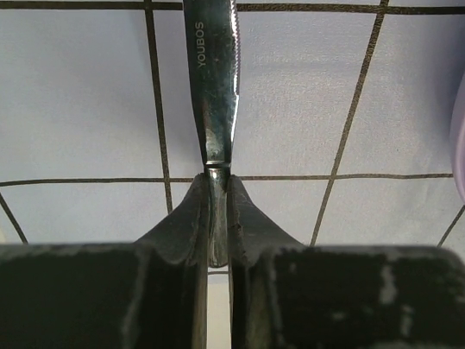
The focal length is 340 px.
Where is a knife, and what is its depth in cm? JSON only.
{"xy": [214, 64], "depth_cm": 11.1}
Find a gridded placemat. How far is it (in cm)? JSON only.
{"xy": [58, 90], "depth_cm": 13.3}
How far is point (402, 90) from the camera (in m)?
0.14
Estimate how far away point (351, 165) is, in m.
0.17
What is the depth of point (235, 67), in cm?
11.3
